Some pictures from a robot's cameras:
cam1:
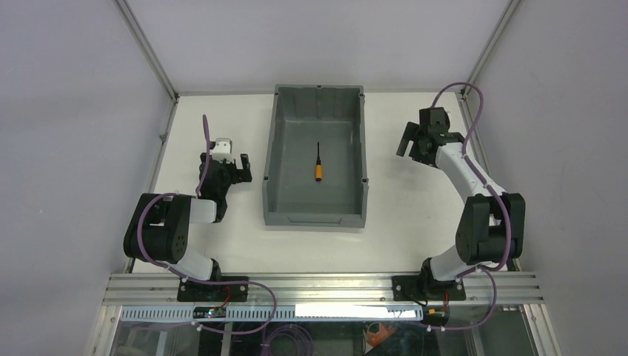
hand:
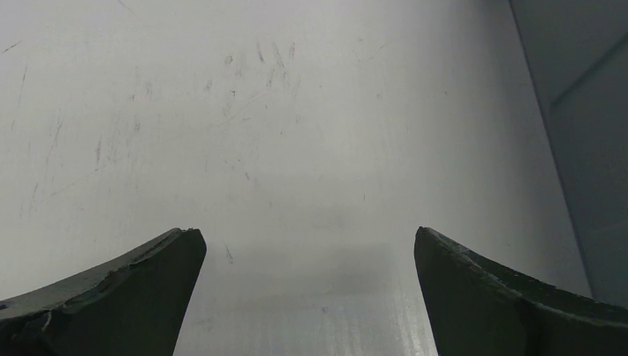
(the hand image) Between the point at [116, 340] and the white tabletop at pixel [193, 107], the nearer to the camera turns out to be the point at [116, 340].
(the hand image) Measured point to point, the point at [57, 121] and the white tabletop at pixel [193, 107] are 8.0 cm apart.
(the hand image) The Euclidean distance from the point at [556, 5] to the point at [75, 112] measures 27.6 cm.
